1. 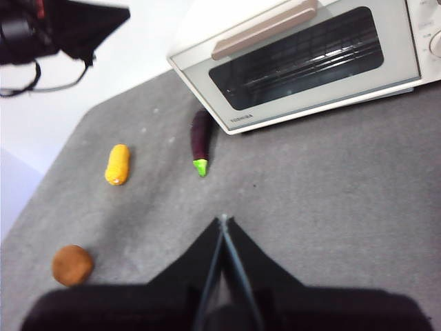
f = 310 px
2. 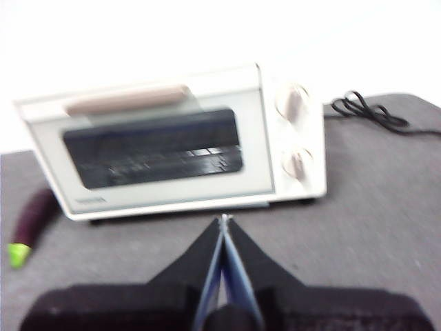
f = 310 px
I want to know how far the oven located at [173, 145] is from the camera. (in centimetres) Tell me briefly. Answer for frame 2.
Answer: 38.4 cm, roughly.
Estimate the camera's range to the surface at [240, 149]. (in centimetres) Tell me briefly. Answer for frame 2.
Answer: Roughly 38.0 cm.
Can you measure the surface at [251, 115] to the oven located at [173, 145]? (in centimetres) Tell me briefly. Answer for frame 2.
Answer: Just about 10.4 cm.
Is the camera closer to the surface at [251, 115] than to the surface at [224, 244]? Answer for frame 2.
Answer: no
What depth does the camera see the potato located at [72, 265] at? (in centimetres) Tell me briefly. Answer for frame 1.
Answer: Estimated at 52.6 cm.
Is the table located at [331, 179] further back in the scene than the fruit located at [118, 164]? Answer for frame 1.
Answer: no
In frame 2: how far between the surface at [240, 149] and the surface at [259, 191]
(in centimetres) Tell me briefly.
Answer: Straight line: 6.6 cm.
